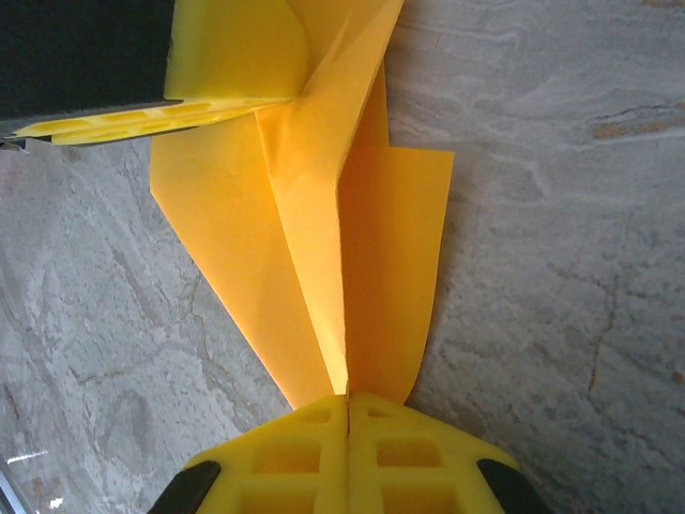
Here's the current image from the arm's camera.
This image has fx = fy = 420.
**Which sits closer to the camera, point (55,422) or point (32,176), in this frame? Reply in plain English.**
Point (55,422), it seems.

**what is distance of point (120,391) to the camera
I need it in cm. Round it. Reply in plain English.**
About 16 centimetres.

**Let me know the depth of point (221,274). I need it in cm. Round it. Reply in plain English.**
About 13 centimetres from the camera.

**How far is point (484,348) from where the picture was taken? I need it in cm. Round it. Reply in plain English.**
Depth: 8 centimetres.

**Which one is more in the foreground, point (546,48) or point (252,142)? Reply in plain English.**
Should be point (546,48).

